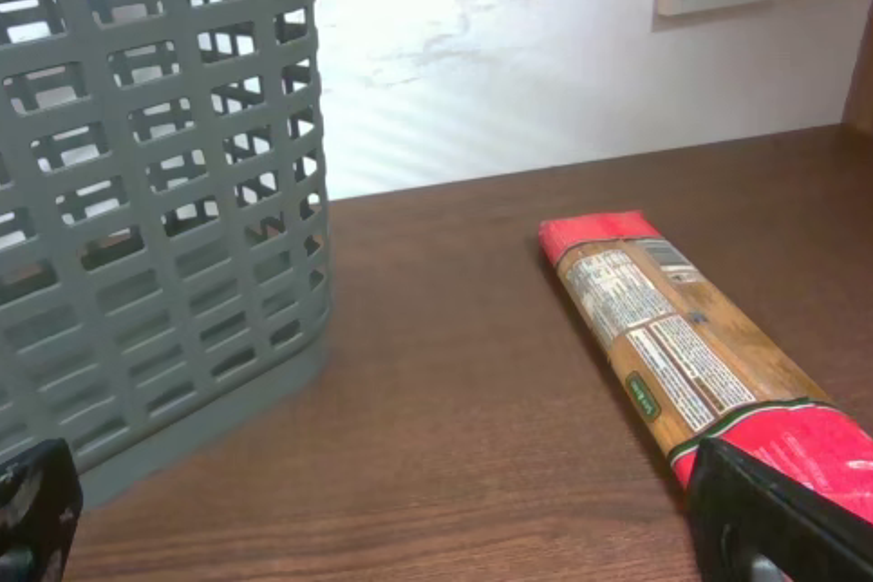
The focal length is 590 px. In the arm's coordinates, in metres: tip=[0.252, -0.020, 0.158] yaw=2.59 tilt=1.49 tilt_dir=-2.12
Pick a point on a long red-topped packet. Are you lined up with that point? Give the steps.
Long red-topped packet: at (713, 382)
Where the gripper would land if lowered straight down: below the image
Error right in the image ≈ 0.144 m
Error up in the image ≈ 0.154 m
Image right, in the arm's axes = (cos(yaw), sin(yaw)) = (cos(2.59), sin(2.59)) = (-0.852, 0.524)
Image up, in the arm's axes = (-sin(yaw), cos(yaw)) = (-0.524, -0.852)
Move = error right × image right + error up × image up = 0.144 × (-0.852, 0.524) + 0.154 × (-0.524, -0.852) = (-0.203, -0.056) m
New position = tip + move = (0.252, -0.020) + (-0.203, -0.056) = (0.049, -0.076) m
Distance to move = √((-0.203)² + (-0.056)²) = 0.211 m
Lined up (within 0.02 m)? 0.211 ≥ 0.02, so no
